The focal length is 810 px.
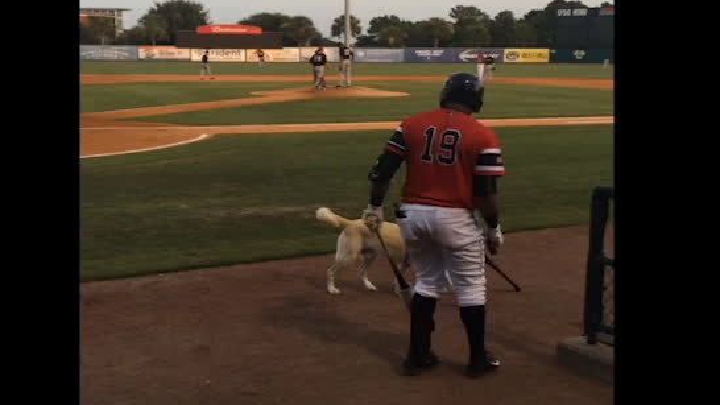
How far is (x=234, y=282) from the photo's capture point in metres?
7.59

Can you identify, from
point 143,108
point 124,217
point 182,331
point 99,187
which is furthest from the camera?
point 143,108

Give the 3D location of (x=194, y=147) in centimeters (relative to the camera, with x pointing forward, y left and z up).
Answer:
(1747, 359, 120)

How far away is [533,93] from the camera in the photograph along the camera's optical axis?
36.3m

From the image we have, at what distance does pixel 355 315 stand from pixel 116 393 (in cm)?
226

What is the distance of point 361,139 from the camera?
739 inches

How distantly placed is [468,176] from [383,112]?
68.3 feet

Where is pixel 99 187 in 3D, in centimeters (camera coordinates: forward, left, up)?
(1261, 408, 23)

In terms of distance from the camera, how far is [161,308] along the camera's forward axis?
268 inches

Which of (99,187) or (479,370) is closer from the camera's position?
(479,370)

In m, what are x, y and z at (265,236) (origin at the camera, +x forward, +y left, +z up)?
(9.48, 1.11, -0.40)

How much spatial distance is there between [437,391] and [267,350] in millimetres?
1373

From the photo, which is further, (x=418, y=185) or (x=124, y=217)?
(x=124, y=217)

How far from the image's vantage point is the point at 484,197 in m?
5.06

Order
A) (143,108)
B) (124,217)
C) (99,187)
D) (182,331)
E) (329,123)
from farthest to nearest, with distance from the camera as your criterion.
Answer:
(143,108), (329,123), (99,187), (124,217), (182,331)

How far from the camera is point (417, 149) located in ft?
16.9

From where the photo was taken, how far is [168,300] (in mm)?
7033

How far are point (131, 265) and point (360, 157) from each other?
8016 mm

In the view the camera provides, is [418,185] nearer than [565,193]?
Yes

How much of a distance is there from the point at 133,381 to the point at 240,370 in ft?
2.28

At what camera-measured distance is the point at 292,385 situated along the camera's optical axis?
5.15 metres

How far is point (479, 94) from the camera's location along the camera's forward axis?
5247 millimetres

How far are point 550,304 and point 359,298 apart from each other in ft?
5.48
